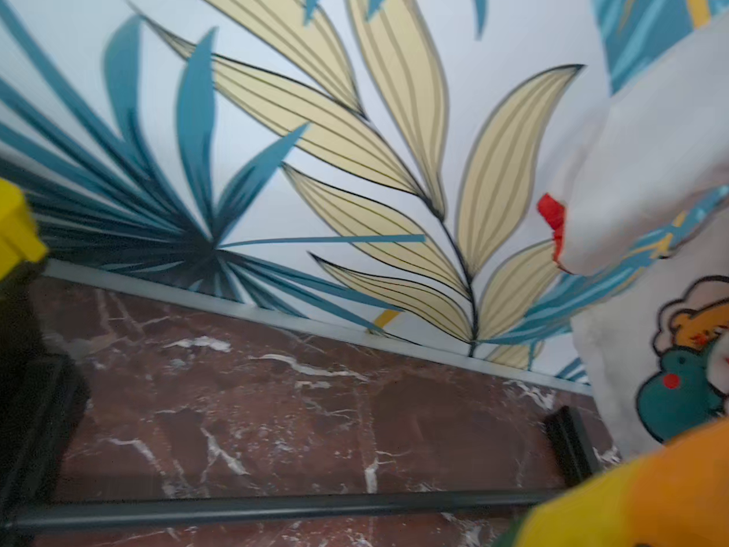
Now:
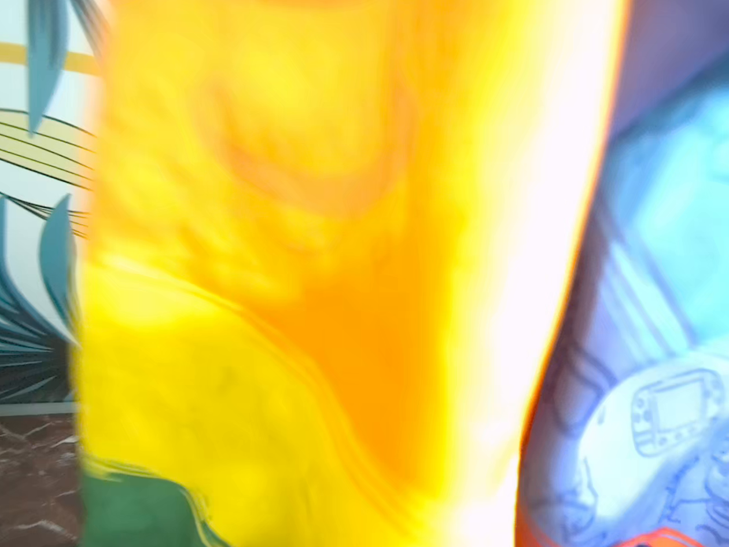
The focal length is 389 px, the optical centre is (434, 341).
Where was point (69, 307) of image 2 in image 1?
[203, 186]
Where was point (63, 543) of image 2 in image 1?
[151, 475]
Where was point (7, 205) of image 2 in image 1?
[143, 32]
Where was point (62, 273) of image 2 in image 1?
[199, 140]
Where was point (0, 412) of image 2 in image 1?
[127, 287]
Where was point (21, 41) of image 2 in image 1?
out of view
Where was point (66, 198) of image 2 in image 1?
[211, 33]
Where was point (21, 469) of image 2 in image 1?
[130, 366]
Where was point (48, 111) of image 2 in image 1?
out of view
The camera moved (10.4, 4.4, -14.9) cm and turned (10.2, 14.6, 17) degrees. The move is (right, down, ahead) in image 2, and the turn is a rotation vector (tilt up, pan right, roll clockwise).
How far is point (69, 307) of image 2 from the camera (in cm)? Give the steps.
Match in image 1: (203, 186)
Lens distortion: small, but non-square pixels can throw off triangulation
Depth ≈ 45.8 cm
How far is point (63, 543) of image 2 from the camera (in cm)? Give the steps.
Match in image 1: (151, 475)
Lens distortion: small, but non-square pixels can throw off triangulation
Depth ≈ 37.6 cm
